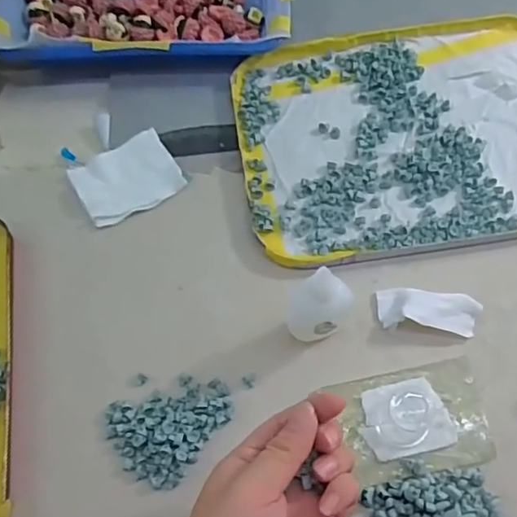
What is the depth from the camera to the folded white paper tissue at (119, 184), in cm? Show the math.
Edge pixels: (81, 203), (173, 157)
Actual span across the view ≈ 8.2 cm
Span in the image = √((173 - 81)² + (203 - 157)²) = 103 px
Focal length ≈ 560 px
Distance from the camera = focal length · actual span / span in the image = 560 · 8.2 / 103 = 44.6 cm
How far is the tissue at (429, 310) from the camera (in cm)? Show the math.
Edge pixels: (375, 300), (481, 312)
Actual span across the view ≈ 7.5 cm
Span in the image = √((481 - 375)² + (312 - 300)²) = 107 px
Distance from the camera = focal length · actual span / span in the image = 560 · 7.5 / 107 = 39.3 cm
